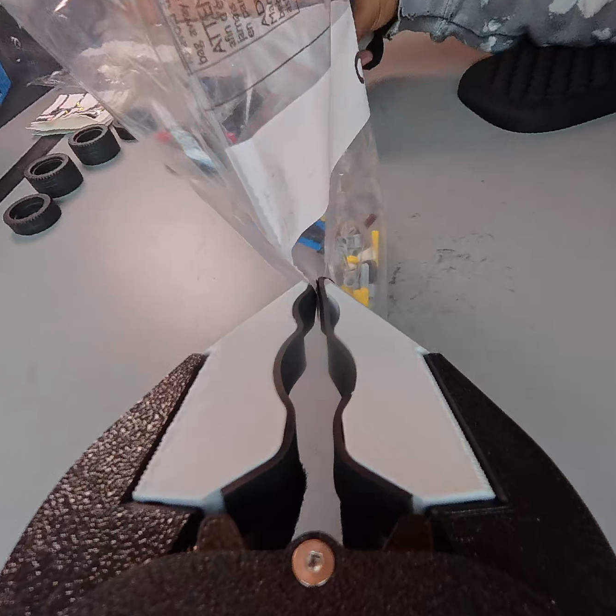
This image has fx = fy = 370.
Does the table at <149, 249> lie farther from the camera than pixel <315, 41>? Return a boolean.
True
Say the depth of the black chair armrest at <564, 90>. [m]
0.319 metres
If I drew a straight line from the black chair armrest at <564, 90> to the table at <149, 249>, how long would it be (m)?
0.376 metres
Say which is more distant from the camera: pixel <238, 523> or pixel <277, 218>.
Pixel <277, 218>
How far into the scene is pixel <314, 149>, counting from the camera (m)?
0.128 metres
Is distance camera to pixel <339, 456> smaller than 0.1 metres? Return a boolean.
True
Quick one: depth of pixel <26, 93> (m)?
0.530 metres
Distance of pixel <194, 506> from the lens (m)?
0.063 metres
